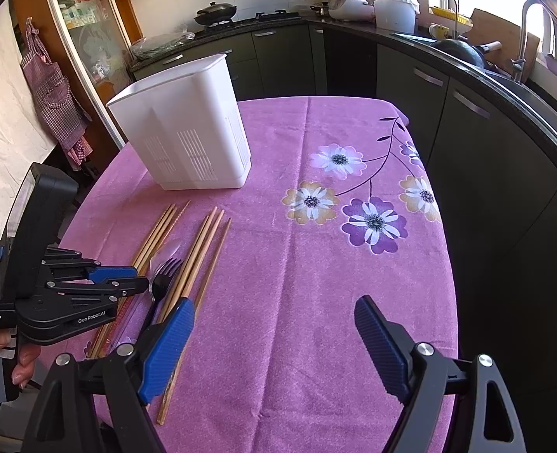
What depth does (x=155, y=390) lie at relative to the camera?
0.184ft

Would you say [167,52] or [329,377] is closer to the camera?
[329,377]

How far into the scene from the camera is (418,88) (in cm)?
58.2

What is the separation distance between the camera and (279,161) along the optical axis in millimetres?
315

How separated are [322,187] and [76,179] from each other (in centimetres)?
254.2

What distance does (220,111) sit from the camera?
20.9 cm

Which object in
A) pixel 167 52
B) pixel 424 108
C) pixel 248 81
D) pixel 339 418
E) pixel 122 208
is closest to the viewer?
pixel 339 418

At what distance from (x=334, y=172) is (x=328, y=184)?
0.078 ft

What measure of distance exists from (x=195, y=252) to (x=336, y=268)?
0.477ft

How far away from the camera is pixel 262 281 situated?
217mm

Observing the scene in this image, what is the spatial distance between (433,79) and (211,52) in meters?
1.421

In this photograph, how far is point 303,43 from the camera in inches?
52.51

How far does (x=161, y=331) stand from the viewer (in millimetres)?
77

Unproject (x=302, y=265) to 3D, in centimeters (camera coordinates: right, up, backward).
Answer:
(2.3, -3.6, -22.1)

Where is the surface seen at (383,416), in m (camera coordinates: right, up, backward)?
(0.084, -0.146, -0.129)

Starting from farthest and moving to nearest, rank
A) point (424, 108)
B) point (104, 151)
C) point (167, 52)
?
point (167, 52) > point (104, 151) > point (424, 108)

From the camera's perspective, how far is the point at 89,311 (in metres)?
0.118

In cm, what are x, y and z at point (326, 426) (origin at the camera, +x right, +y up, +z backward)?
(3.9, -15.2, -13.3)

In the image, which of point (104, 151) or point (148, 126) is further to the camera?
point (104, 151)

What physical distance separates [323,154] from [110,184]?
15.32 inches

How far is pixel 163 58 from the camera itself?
3.976 feet

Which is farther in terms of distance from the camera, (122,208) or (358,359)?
(122,208)

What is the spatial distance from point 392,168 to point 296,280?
0.196 metres
